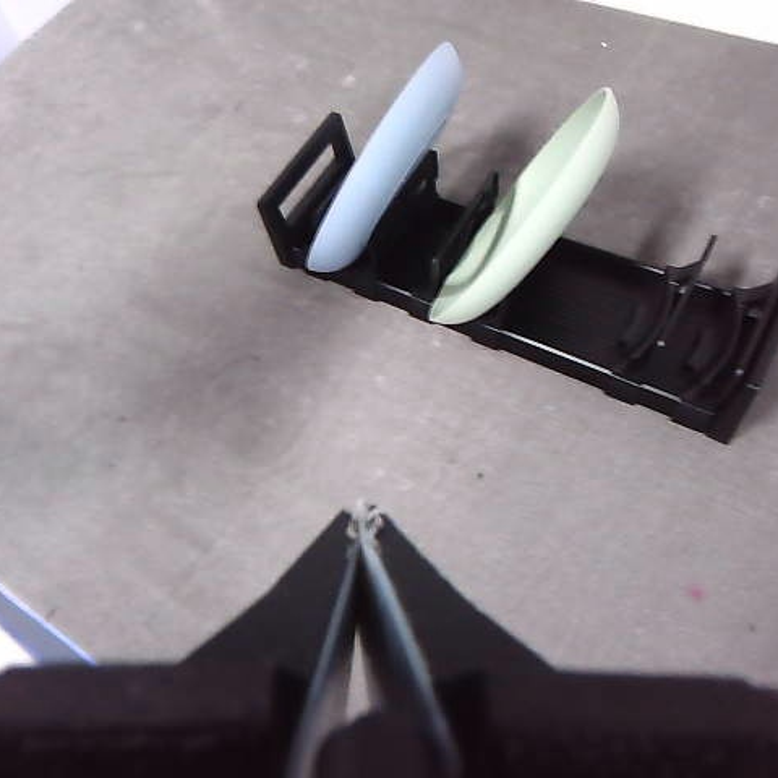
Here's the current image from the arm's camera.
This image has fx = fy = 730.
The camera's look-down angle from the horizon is 60°.
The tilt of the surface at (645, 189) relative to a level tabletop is 0°.
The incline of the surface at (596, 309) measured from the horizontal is 2°.
